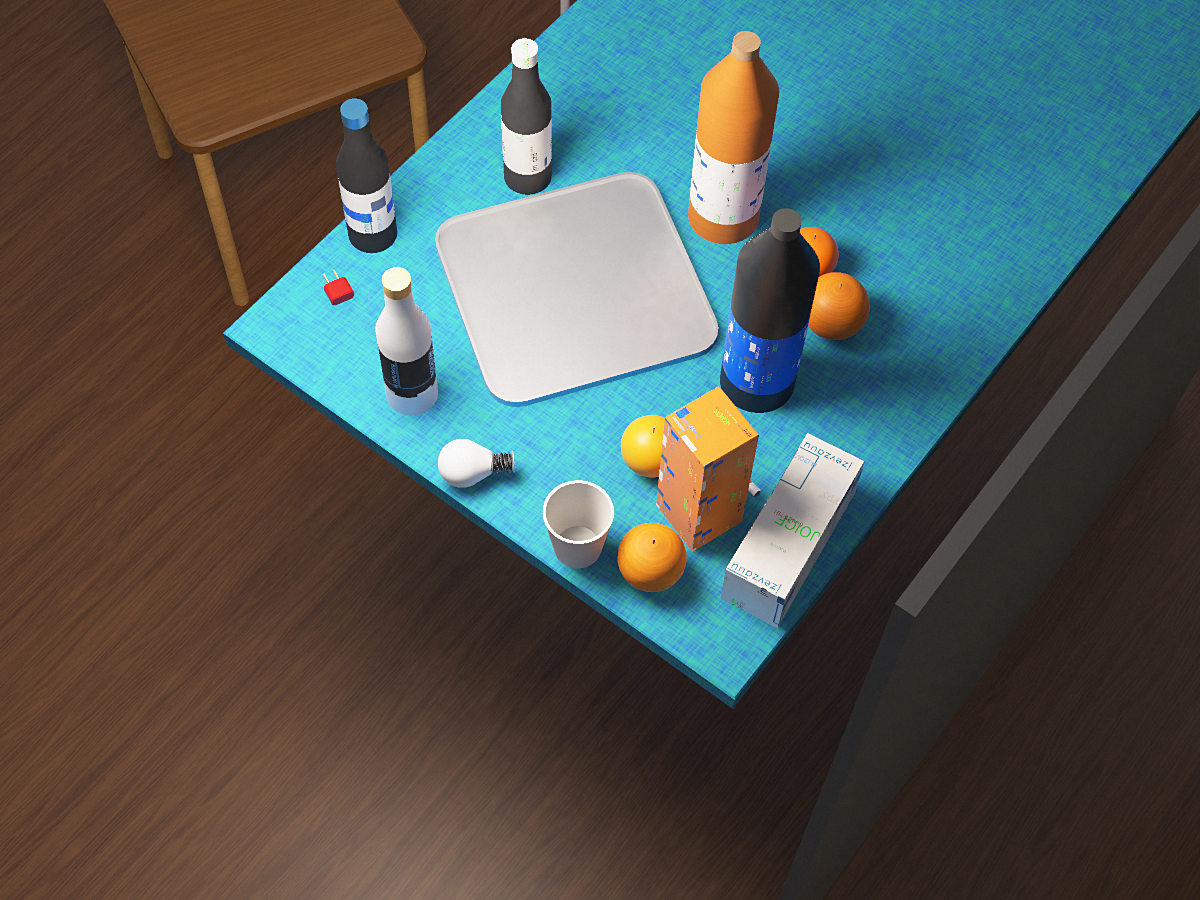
[INFO] the tray at (574, 288) z distance from camera: 2.1m
[INFO] the bottle at (365, 183) z distance from camera: 2.0m
[INFO] pixel (406, 637) z distance from camera: 2.9m
[INFO] the bulb at (470, 463) z distance from camera: 2.0m
[INFO] the plug at (338, 290) z distance from camera: 2.1m
[INFO] pixel (709, 45) z distance from camera: 2.3m
[INFO] camera-nearest of pixel (371, 468) and pixel (849, 847): Pixel (849, 847)
[INFO] lens-to-pixel (230, 706) distance: 2.8m
